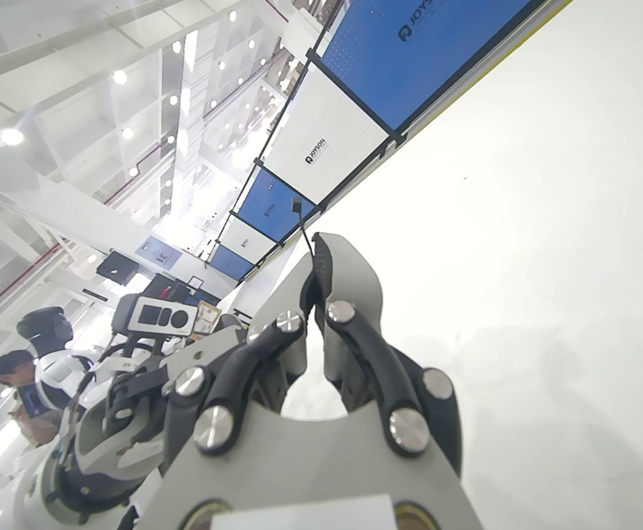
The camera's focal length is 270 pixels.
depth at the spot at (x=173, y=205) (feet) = 25
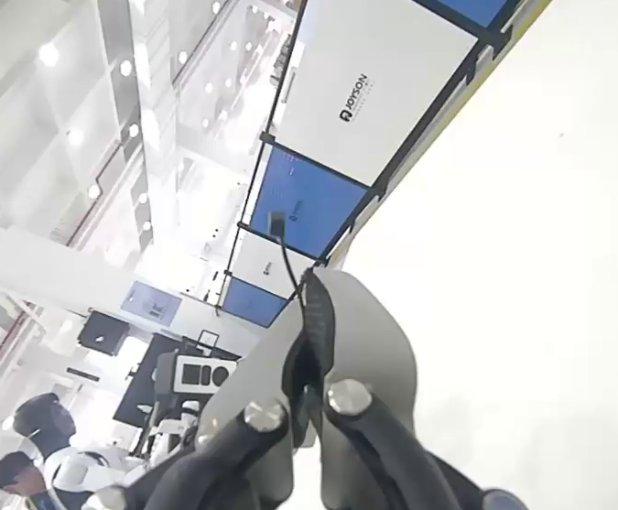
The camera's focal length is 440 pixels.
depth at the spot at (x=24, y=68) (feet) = 20
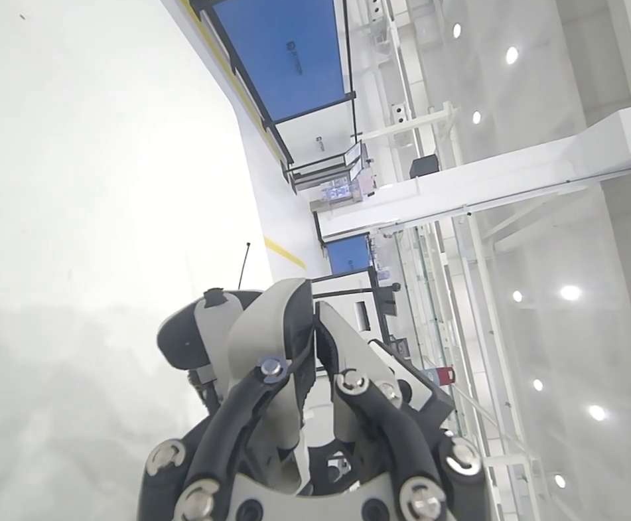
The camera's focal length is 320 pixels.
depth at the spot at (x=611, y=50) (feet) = 7
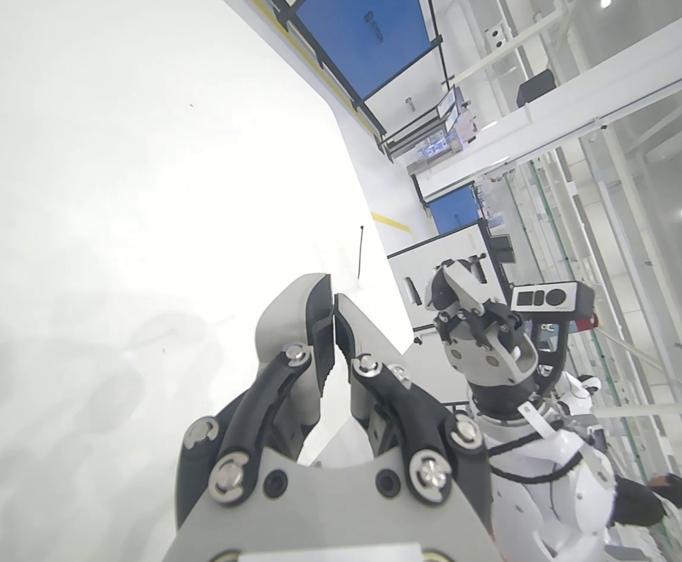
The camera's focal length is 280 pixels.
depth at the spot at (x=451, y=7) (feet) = 11
